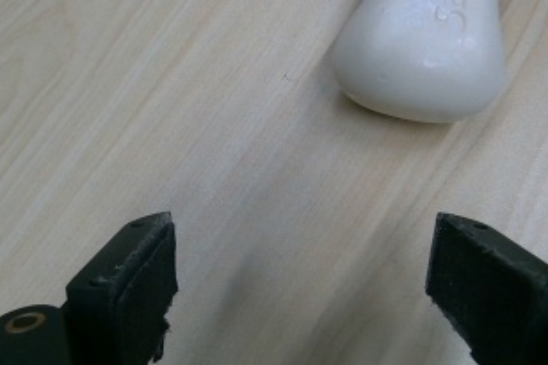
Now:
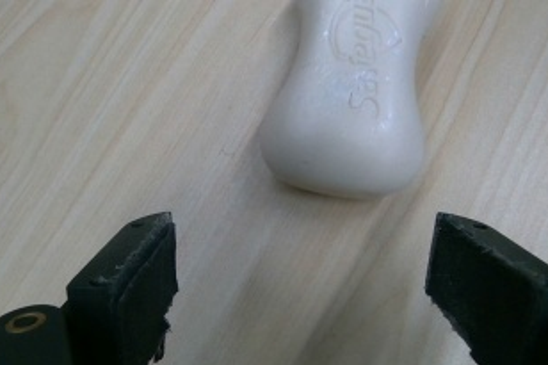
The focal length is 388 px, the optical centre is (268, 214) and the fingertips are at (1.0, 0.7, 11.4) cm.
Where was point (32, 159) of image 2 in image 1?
[90, 77]
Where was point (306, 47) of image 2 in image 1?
out of view
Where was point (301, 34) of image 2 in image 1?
out of view
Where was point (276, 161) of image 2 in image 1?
[350, 76]
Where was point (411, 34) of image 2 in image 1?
out of view
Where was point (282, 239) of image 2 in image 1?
[344, 164]
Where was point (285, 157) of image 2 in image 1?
[362, 70]
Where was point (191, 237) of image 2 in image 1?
[250, 160]
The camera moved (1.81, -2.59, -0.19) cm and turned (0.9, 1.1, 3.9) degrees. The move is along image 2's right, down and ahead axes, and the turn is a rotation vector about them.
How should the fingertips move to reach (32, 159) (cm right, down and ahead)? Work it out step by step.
Match in image 1: (90, 77)
Lens distortion: small
Without the rotation = (90, 77) rotated by (-0.9, -1.1, -3.9) degrees = (73, 95)
Disparity in y = 95 - 159 = -64 px
Pixels from centre = 95 - 214 = -119 px
Depth = (focal length × move down - pixels from centre × move ahead) / disparity = (388 × (-2.59) - (-119) × (-0.19)) / (-64) = (-1004.92 - 22.61) / (-64) = -1027.53 / (-64) = 16.1 cm
Right of the camera = (x - centre x) × depth / focal length = (32 - 268) × 16.1 / 388 = -9.8 cm
Down from the camera = (y - centre y) × depth / focal length = (159 - 214) × 16.1 / 388 = -2.3 cm
From the fingertips = (right, down, depth) - fingertips = (-9.8, -2.3, 16.1) - (1.0, 0.7, 11.4) = (-10.8, -3.0, 4.7) cm
Would closing now pinch that exact spot? no
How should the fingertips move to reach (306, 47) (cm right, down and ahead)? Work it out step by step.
Match in image 1: out of view, so can't triangulate
Depth by eye ≈ 12.2 cm
Right of the camera = (x - centre x) × depth / focal length = (306 - 268) × 12.2 / 388 = 1.2 cm
Down from the camera = (y - centre y) × depth / focal length = (47 - 214) × 12.2 / 388 = -5.3 cm
From the fingertips = (right, down, depth) - fingertips = (1.2, -5.3, 12.2) - (1.0, 0.7, 11.4) = (0.2, -6.0, 0.8) cm
Would closing now pinch that exact spot? no
